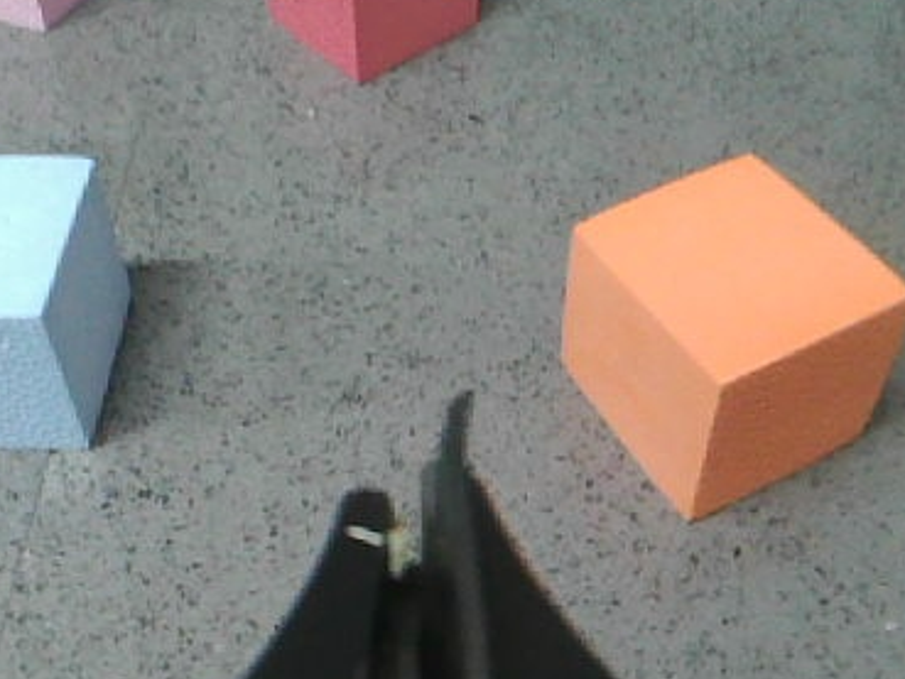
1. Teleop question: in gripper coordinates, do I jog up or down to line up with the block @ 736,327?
Down
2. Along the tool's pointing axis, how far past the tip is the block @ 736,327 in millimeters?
165 millimeters
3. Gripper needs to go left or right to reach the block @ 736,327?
Right
